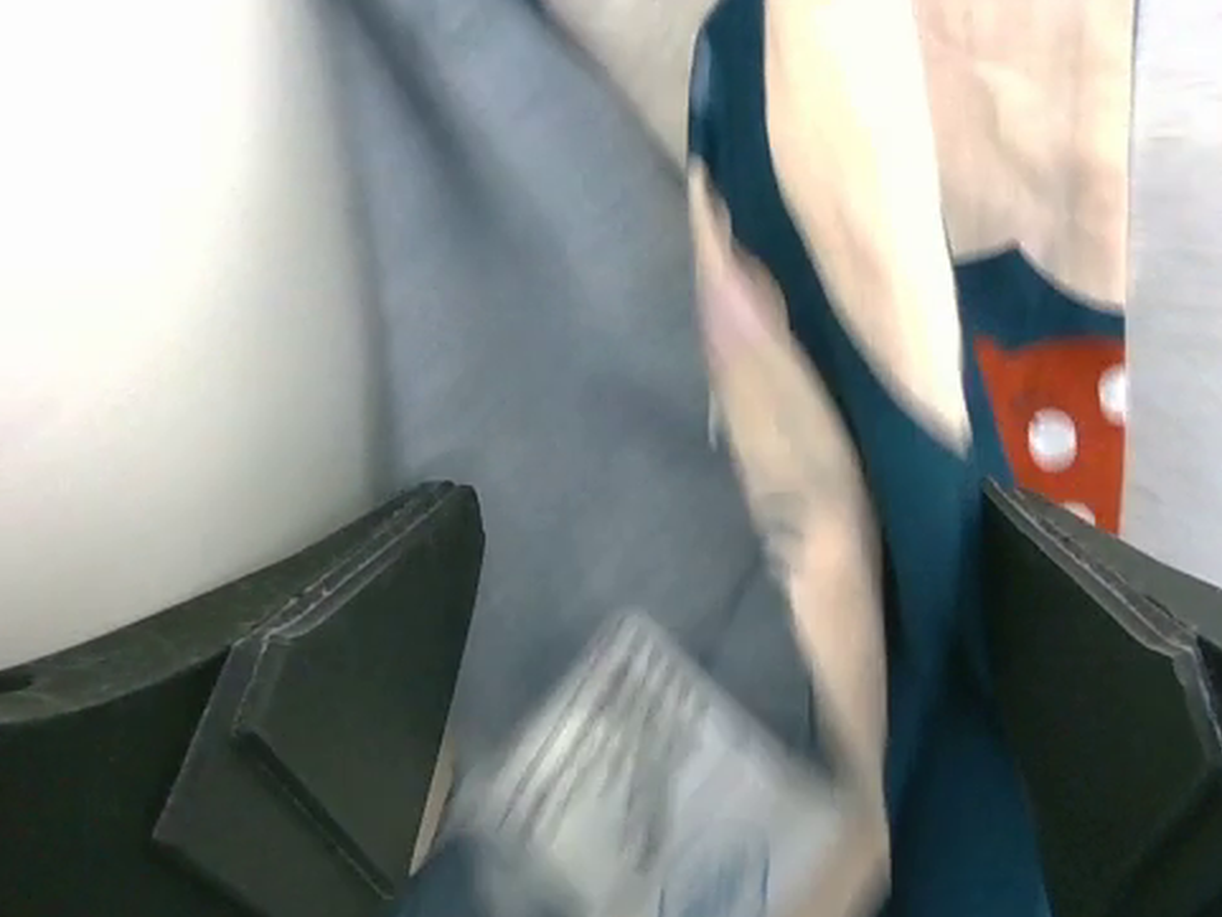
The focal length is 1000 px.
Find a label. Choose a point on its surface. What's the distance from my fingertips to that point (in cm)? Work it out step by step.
Where the fingertips would meet: at (704, 493), depth ≈ 14.9 cm
Label: at (664, 816), depth ≈ 13.0 cm
Ahead = object depth - fingertip depth = 13.0 - 14.9 = -1.9 cm
Right of the fingertips ≈ -0.5 cm
Down from the fingertips ≈ 4.0 cm
Total distance = √(ahead² + right² + down²) = √((-1.9)² + (-0.5)² + 4.0²) = 4.5 cm
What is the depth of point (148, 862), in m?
0.067
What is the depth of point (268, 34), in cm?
15.5
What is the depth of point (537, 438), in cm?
14.9
